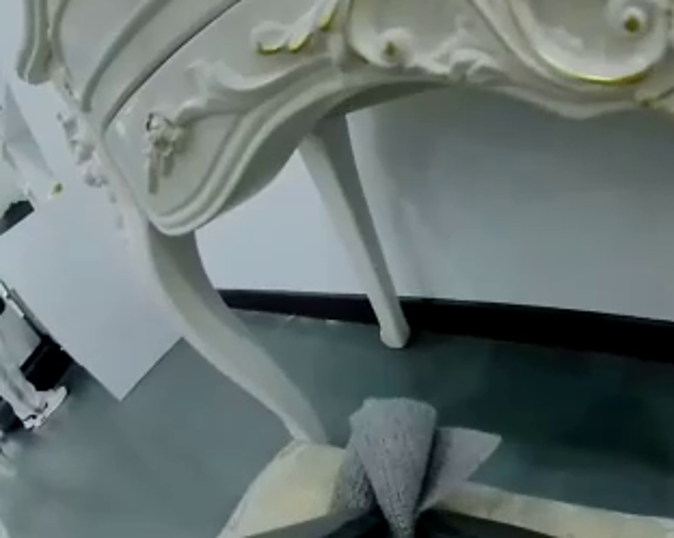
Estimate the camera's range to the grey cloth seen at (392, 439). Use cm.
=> 9.4 cm
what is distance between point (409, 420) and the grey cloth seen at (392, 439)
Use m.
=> 0.009 m
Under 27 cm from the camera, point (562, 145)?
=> No
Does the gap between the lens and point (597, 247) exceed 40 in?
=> No
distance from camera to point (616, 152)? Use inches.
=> 14.5 in
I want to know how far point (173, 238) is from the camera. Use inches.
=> 14.1 in
